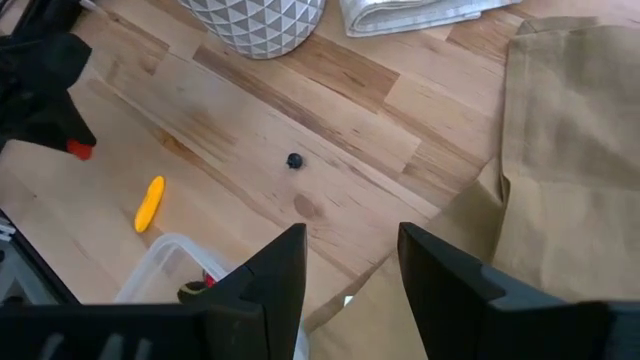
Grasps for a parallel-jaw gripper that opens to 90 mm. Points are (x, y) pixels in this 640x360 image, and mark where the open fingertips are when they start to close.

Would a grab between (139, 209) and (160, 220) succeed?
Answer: Yes

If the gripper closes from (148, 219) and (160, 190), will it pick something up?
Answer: No

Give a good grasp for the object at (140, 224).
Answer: [[139, 191], [169, 217]]

